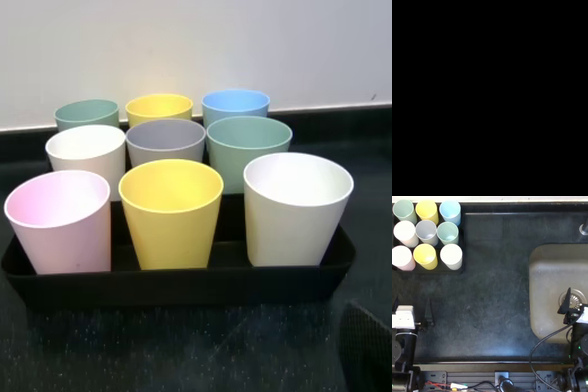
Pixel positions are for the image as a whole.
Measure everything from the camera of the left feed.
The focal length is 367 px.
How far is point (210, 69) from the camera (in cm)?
44.5
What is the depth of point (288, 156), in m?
0.271
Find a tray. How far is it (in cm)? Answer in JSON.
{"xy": [175, 284], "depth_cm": 26.3}
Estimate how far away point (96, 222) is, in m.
0.252
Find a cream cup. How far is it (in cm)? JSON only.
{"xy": [299, 206], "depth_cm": 22.6}
